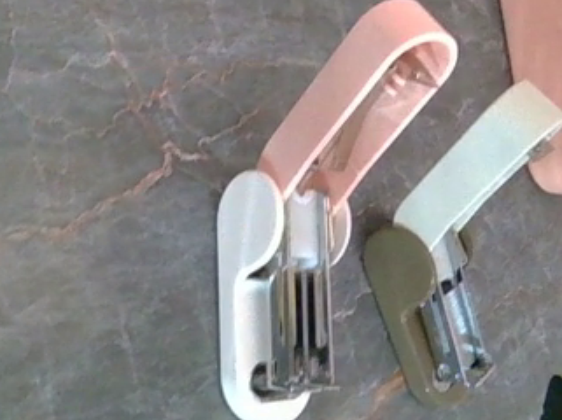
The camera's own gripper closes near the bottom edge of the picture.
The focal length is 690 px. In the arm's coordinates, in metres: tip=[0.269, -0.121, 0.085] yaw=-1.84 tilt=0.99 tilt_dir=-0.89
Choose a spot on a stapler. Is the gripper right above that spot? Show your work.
Stapler: at (247, 259)
Spot straight below the gripper: (22, 394)
Gap right in the image ≈ 0.051 m
Gap up in the image ≈ 0.032 m
Image right, in the arm's axes = (cos(yaw), sin(yaw)) = (cos(-1.84), sin(-1.84)) = (-0.266, -0.964)
Image up, in the arm's axes = (-sin(yaw), cos(yaw)) = (0.964, -0.266)
Move = gap right · image right + gap up · image up = 0.051 · (-0.266, -0.964) + 0.032 · (0.964, -0.266) = (0.017, -0.058) m
New position = tip + move = (0.269, -0.121) + (0.017, -0.058) = (0.286, -0.179) m
Distance to move = √(0.017² + (-0.058)²) = 0.060 m
Lined up (within 0.02 m)? 0.060 ≥ 0.02, so no
